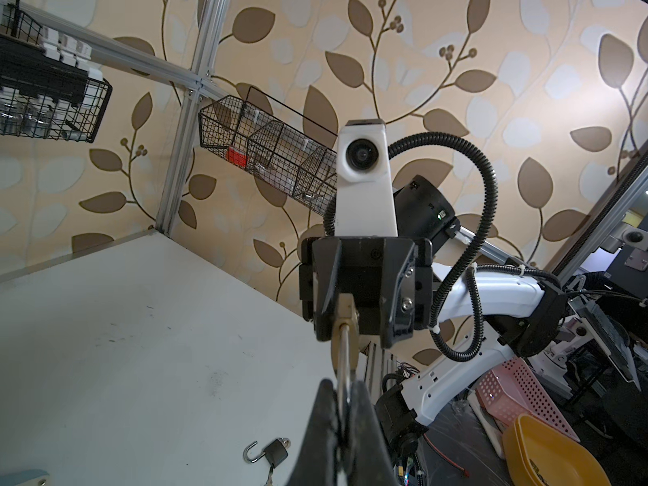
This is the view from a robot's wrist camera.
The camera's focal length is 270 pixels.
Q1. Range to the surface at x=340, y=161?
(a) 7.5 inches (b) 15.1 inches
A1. a

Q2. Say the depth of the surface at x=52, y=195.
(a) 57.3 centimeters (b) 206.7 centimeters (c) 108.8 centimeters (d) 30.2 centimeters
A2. a

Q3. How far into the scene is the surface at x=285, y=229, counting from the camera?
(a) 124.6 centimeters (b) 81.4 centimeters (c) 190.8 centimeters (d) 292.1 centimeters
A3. b

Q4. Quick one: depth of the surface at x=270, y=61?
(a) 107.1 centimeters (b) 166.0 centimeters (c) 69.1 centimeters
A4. c

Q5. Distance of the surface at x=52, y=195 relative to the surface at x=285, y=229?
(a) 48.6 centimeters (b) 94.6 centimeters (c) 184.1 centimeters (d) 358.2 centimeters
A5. a

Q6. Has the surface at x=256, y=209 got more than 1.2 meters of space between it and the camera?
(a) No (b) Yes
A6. a

